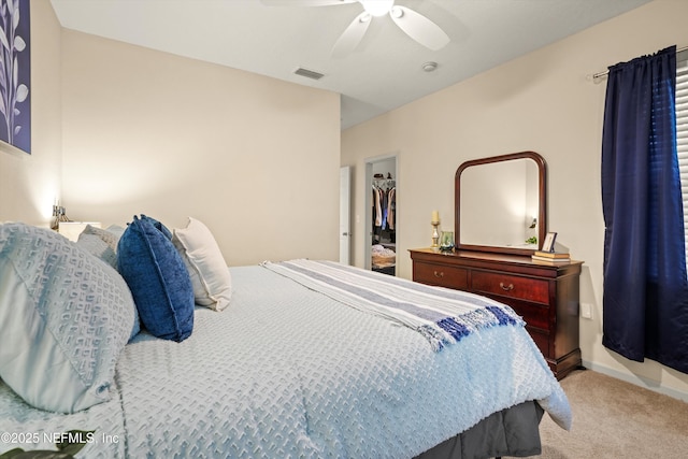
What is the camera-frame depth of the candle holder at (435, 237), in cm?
368.4
